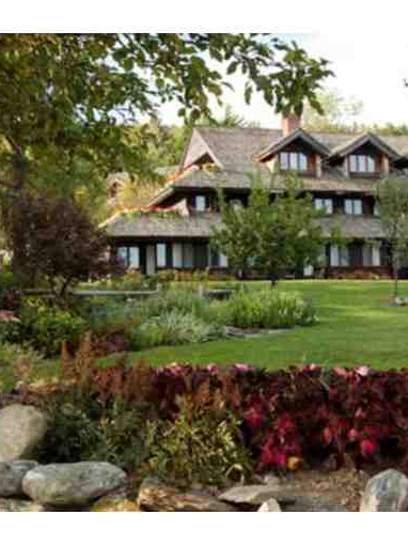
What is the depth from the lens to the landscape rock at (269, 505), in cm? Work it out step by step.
Opposite edges: (257, 509), (281, 509)
True size parallel to the image plane: about 11.4 cm
Size in the image = 281 - 257 = 24 px
Focal length: about 700 px
Distance = focal length * true size / size in the image = 700 * 11.4 / 24 = 332.5 cm
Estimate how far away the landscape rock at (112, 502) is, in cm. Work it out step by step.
Opposite edges: (89, 509), (141, 509)
True size parallel to the image plane: about 25.3 cm
Size in the image = 141 - 89 = 52 px
Distance = focal length * true size / size in the image = 700 * 25.3 / 52 = 340.6 cm
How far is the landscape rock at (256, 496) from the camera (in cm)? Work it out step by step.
Opposite edges: (217, 496), (294, 496)
True size parallel to the image plane: about 37.0 cm
Size in the image = 294 - 217 = 77 px
Distance = focal length * true size / size in the image = 700 * 37.0 / 77 = 336.4 cm
